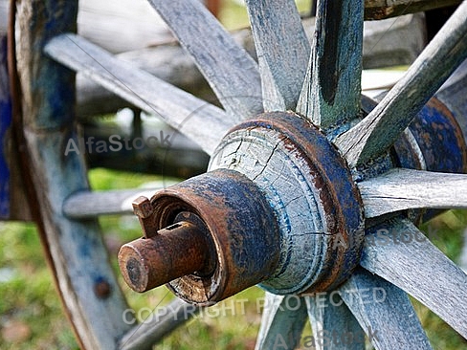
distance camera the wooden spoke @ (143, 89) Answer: 172 centimetres.
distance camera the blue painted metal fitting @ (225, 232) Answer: 138 centimetres.
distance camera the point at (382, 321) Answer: 145 centimetres.
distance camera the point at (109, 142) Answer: 231 centimetres.
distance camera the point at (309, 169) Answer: 142 centimetres.
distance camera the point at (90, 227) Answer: 195 centimetres.
